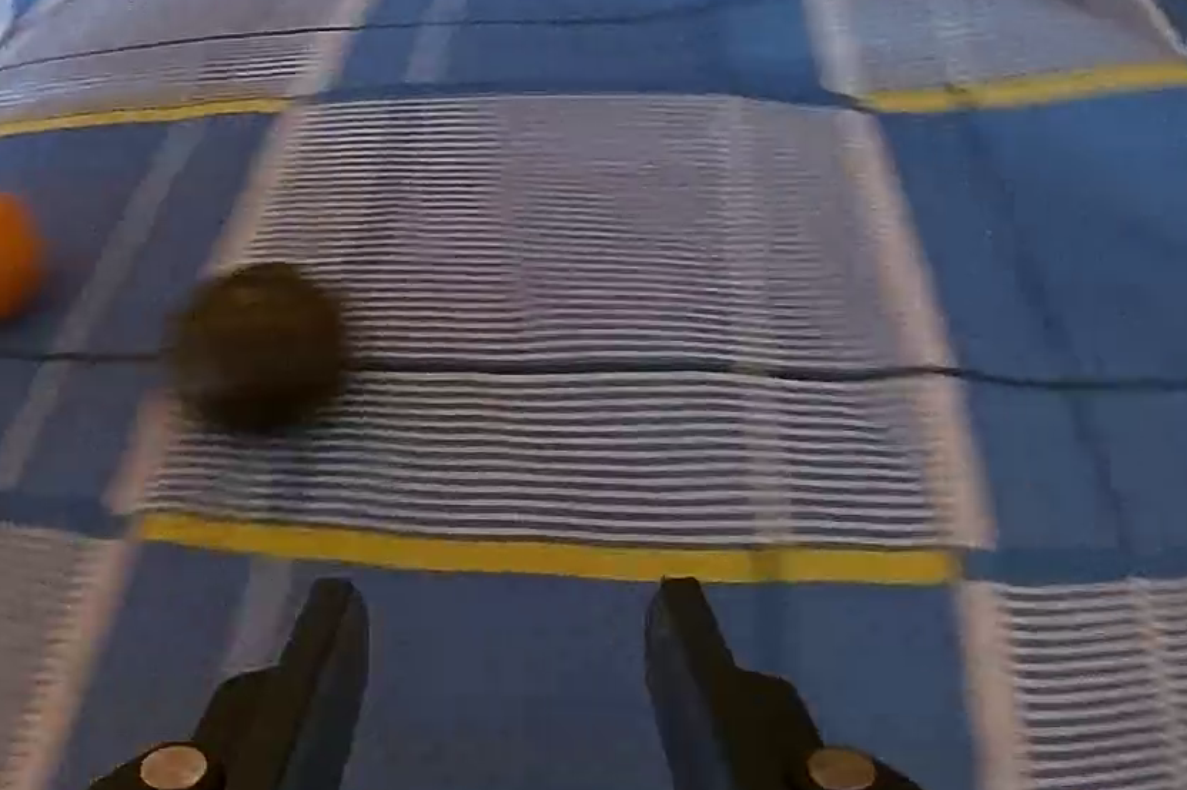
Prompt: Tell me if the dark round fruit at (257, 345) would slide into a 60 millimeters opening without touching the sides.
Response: yes

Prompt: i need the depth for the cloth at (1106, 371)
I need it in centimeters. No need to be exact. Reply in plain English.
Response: Looking through the camera, the cloth at (1106, 371) is about 17 centimeters away.

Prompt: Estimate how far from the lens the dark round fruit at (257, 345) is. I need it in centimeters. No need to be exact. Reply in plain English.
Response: The z-distance from the camera to the dark round fruit at (257, 345) is 18 centimeters.

